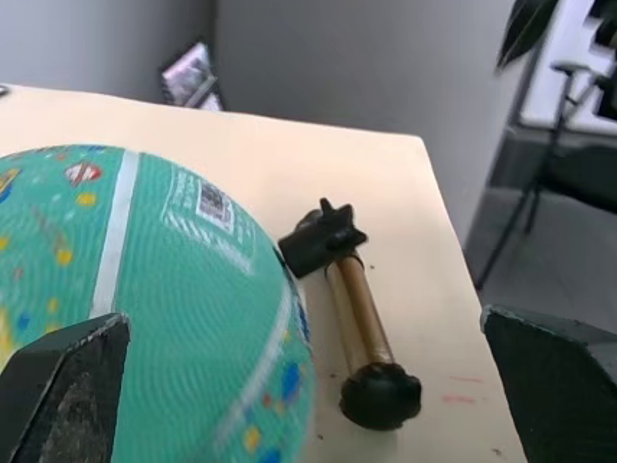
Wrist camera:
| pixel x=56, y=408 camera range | 2.6 in. |
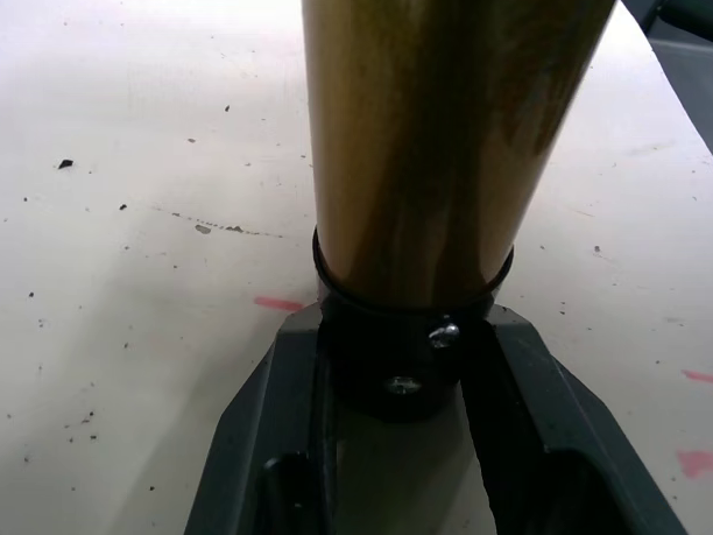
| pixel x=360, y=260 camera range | 2.6 in. |
